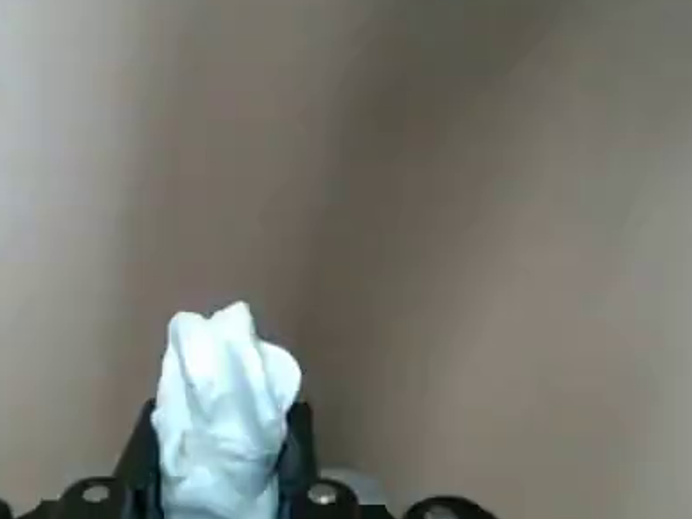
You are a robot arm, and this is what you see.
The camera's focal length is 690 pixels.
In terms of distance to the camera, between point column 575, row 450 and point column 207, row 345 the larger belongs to point column 575, row 450.
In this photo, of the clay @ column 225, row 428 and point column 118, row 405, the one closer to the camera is the clay @ column 225, row 428.
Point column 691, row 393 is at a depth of 40 cm.
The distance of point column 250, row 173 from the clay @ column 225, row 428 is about 18 cm.
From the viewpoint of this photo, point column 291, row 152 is 30 cm away.
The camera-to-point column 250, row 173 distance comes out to 30 cm.
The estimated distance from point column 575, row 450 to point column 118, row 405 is 25 cm.
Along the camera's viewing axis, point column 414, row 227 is 33 cm out.
